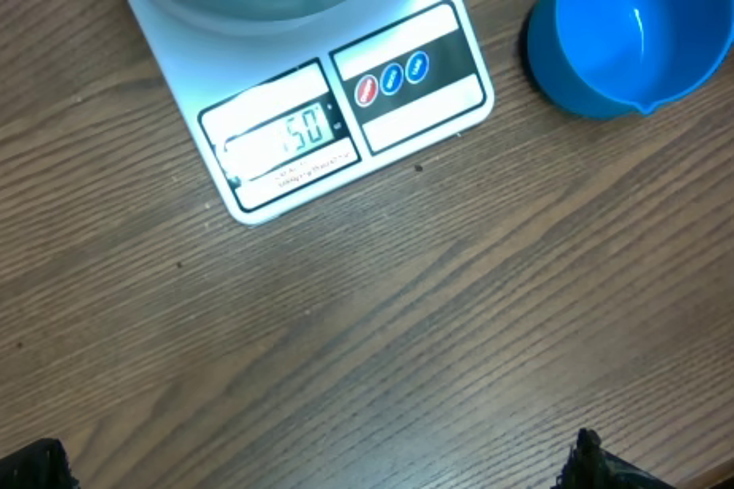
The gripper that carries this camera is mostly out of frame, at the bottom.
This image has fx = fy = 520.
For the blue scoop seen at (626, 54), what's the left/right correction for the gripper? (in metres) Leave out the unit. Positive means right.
+0.165

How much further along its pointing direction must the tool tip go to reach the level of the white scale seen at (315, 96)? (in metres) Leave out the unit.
0.207

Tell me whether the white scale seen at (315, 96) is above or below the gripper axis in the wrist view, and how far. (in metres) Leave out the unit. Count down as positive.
-0.044

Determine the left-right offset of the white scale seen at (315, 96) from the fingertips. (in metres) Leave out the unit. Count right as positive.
-0.005

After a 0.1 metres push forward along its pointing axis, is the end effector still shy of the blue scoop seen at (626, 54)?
yes

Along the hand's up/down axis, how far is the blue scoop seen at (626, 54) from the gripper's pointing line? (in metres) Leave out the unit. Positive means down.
-0.064

